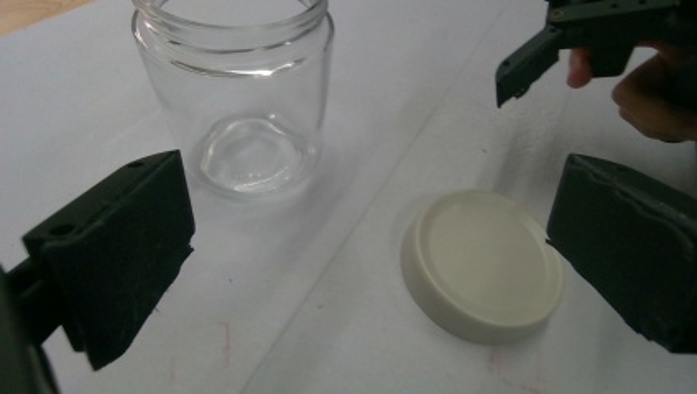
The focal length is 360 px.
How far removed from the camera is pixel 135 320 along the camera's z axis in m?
0.068

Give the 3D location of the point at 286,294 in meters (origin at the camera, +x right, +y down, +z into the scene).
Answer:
(-0.031, 0.049, 0.178)

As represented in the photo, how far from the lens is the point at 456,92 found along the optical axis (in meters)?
0.298

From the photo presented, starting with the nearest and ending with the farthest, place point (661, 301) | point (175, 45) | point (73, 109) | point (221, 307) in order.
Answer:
point (661, 301), point (175, 45), point (221, 307), point (73, 109)

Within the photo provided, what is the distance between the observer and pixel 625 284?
2.68 inches

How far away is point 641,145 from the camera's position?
0.966 ft

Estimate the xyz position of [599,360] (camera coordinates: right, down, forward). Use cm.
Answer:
(12.7, 8.3, 18.0)

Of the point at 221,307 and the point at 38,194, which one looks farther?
the point at 38,194

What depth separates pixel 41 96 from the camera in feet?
0.763

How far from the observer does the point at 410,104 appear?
0.281m

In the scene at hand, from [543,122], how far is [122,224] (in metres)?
0.311

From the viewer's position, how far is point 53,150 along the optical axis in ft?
0.689

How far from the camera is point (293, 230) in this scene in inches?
7.88

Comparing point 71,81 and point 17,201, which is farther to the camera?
point 71,81

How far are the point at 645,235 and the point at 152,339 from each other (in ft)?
0.586

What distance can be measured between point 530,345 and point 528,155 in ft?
0.469

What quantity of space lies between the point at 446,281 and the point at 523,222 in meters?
0.064
